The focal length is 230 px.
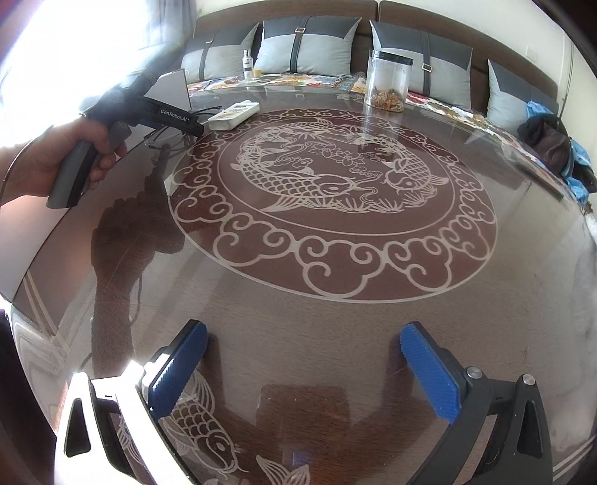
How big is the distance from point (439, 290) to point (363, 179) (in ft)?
0.383

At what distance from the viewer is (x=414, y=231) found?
156mm

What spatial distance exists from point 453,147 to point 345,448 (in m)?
0.379

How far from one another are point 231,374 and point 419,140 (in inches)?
13.38

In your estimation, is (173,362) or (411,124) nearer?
(173,362)

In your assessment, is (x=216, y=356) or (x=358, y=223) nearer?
(x=216, y=356)

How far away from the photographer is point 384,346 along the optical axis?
4.24 inches

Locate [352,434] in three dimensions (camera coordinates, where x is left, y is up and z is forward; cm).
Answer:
(-2.3, -8.3, 8.1)

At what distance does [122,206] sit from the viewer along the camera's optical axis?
0.594 ft

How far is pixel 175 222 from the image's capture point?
0.163 m

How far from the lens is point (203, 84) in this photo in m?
0.937

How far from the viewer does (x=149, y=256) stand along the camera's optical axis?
143mm

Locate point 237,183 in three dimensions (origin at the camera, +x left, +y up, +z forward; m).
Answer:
(0.057, 0.064, 0.189)

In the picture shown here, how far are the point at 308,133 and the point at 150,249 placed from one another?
0.712 ft

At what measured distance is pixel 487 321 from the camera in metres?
0.111

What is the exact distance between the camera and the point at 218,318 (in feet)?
0.384

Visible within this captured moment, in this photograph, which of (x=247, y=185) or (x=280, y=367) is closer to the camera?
(x=280, y=367)

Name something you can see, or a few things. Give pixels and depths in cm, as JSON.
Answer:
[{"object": "jar", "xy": [386, 84], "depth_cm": 31.4}, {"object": "sunscreen bottle", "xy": [247, 65], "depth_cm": 79.7}]
